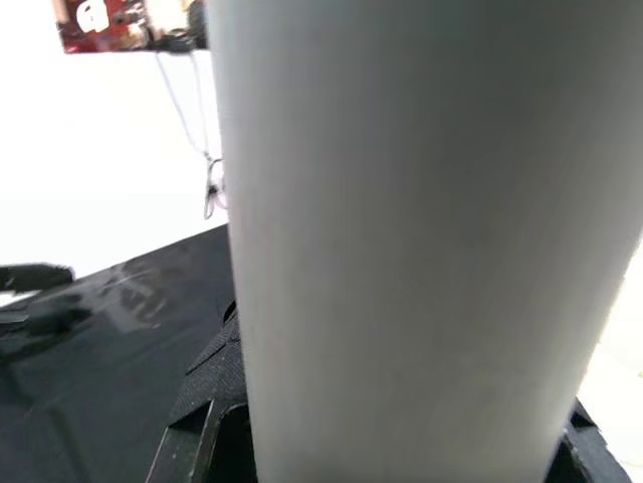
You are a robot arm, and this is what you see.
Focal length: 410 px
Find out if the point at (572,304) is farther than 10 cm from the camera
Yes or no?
no
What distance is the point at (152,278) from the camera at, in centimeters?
approx. 41.5 cm
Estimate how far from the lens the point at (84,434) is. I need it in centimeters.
approx. 25.7 cm
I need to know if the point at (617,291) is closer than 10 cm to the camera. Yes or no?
yes
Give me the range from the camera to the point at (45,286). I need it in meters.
approx. 0.392 m
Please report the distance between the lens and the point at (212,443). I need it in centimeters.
approx. 6.3 cm
